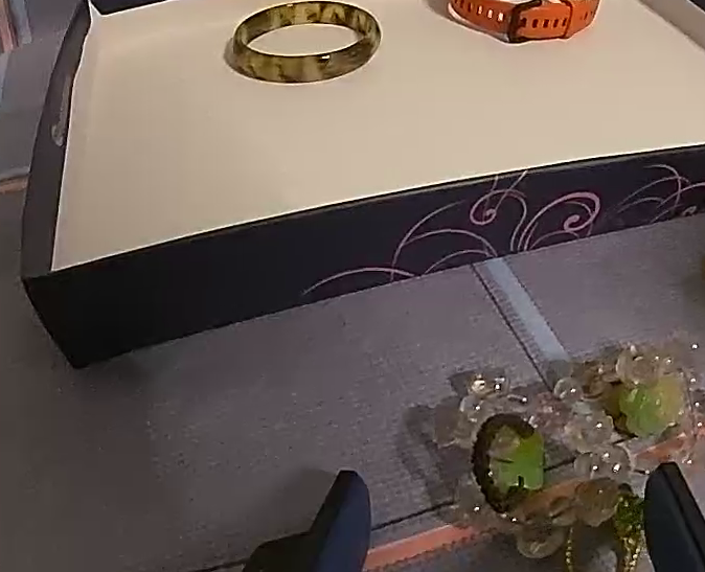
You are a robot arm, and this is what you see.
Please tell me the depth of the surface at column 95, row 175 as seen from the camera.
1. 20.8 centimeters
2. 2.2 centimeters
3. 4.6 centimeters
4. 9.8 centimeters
1
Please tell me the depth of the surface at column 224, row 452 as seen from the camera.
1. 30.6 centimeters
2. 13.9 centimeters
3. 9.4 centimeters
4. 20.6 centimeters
2
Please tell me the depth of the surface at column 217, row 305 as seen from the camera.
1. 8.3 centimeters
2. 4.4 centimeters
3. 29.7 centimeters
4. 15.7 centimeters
4
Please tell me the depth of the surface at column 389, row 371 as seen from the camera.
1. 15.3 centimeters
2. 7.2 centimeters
1
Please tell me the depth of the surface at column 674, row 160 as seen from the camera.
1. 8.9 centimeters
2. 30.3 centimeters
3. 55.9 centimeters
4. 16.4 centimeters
4
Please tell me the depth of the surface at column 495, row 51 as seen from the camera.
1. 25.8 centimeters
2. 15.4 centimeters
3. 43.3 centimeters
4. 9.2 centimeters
1
